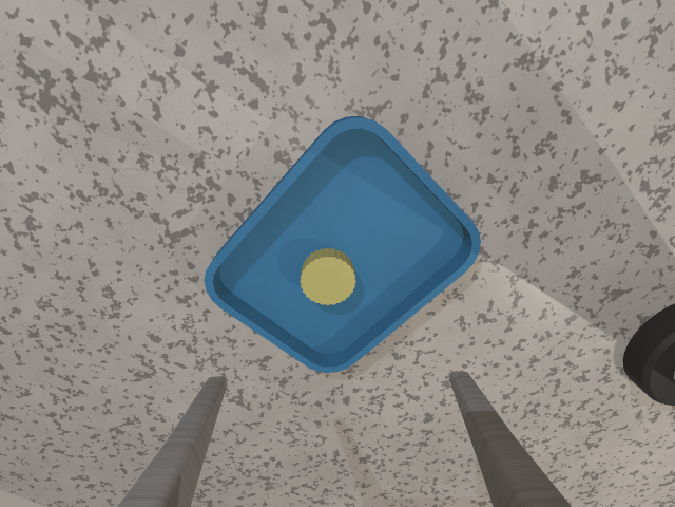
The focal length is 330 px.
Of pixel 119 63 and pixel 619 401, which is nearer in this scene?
pixel 119 63

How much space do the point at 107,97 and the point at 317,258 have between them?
136 mm

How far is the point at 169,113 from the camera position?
0.569 feet

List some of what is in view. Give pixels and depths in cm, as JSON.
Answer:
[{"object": "cap", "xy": [327, 277], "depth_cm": 20.0}, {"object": "tray", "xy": [355, 222], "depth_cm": 19.9}]

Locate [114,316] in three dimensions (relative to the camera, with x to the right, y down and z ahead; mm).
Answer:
(-150, 42, 224)

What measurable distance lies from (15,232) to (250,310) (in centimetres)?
14.4

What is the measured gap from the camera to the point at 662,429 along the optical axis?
0.294 meters

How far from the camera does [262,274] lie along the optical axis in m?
0.211

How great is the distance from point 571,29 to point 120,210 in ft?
0.846

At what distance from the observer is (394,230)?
20.2 centimetres

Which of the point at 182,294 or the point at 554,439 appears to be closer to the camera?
the point at 182,294

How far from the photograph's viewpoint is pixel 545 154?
18.9 centimetres

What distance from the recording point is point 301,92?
6.75 inches

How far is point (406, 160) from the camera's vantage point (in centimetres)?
17.2

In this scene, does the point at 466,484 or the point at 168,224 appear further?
the point at 466,484

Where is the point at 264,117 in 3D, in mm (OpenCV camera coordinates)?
(-39, -72, 176)

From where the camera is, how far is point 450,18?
0.161 m

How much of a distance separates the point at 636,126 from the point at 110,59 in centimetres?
27.9
